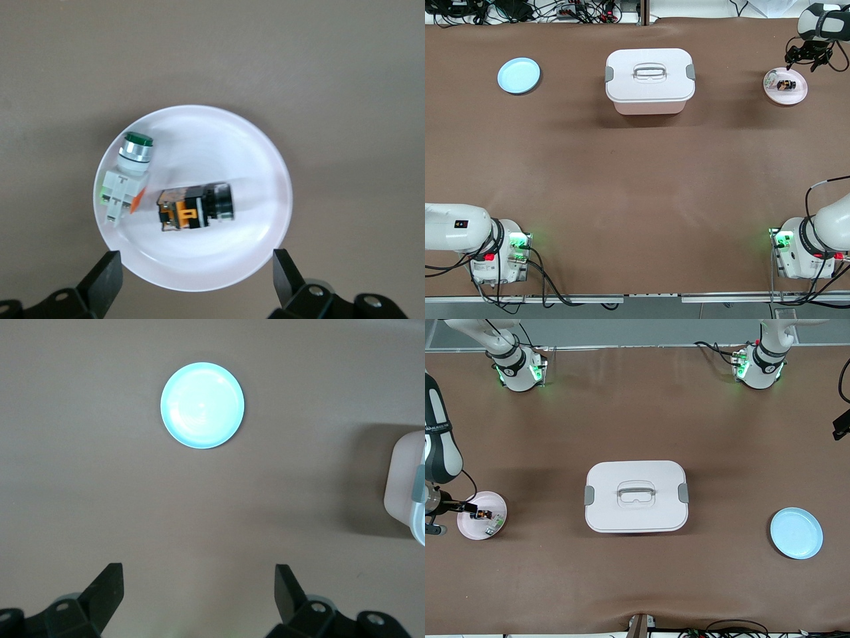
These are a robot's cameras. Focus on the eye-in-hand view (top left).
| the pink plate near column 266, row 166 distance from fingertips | 5 in |
